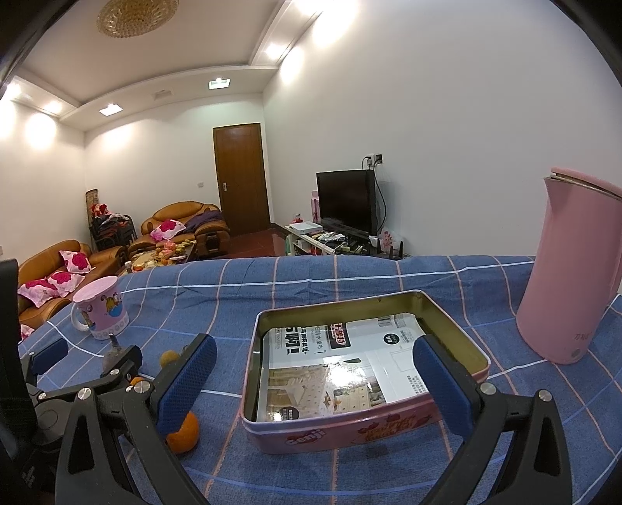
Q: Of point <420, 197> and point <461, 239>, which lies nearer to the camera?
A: point <461, 239>
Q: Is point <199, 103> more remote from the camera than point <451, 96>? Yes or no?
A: Yes.
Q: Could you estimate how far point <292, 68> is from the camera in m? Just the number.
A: 2.31
